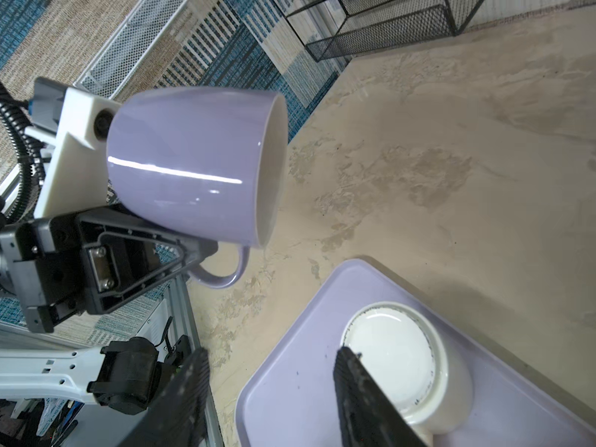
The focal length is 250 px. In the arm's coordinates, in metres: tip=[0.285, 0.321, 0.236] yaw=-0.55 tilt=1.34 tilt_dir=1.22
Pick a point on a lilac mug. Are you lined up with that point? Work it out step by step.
Lilac mug: at (197, 143)
Where the gripper would land if lowered straight down: (432, 431)
Gap right in the picture: about -0.001 m
Gap up in the picture: about 0.082 m
Picture right, in the arm's axes = (cos(yaw), sin(yaw)) = (cos(-0.55), sin(-0.55)) = (0.853, -0.523)
Picture up, in the arm's axes = (-sin(yaw), cos(yaw)) = (0.523, 0.853)
Move = gap right * picture right + gap up * picture up = -0.001 * (0.853, -0.523) + 0.082 * (0.523, 0.853) = (0.042, 0.070) m
Goal = tip + move = (0.285, 0.321) + (0.042, 0.070) = (0.327, 0.391) m
Distance to move = sqrt(0.042^2 + 0.070^2) = 0.082 m
Lined up (within 0.02 m)? 0.082 >= 0.02, so no
